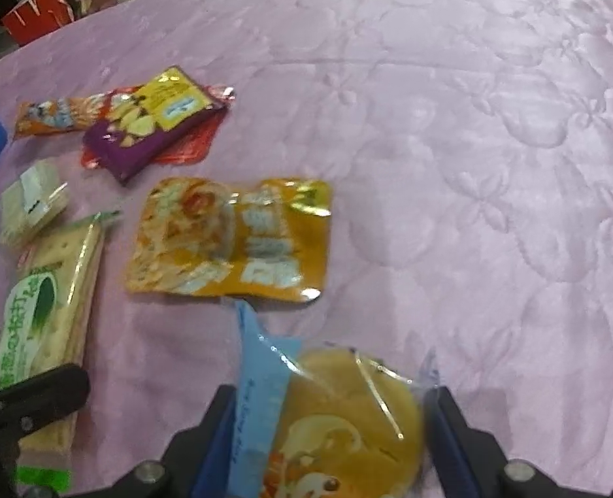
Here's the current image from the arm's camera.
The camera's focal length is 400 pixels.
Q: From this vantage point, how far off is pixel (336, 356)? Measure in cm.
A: Roughly 10.3cm.
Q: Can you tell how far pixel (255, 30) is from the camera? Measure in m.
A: Roughly 0.262m.
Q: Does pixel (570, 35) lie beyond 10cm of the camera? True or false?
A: True.
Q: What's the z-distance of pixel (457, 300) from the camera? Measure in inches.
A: Roughly 5.4in.
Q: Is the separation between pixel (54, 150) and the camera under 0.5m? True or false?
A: True.
